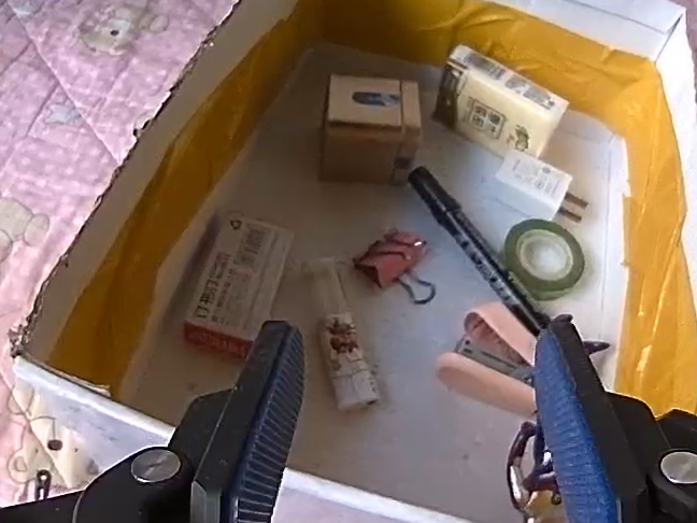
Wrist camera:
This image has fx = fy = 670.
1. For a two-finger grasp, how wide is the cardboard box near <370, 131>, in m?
I'd say 0.05m.
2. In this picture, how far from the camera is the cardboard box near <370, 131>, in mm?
350mm from the camera.
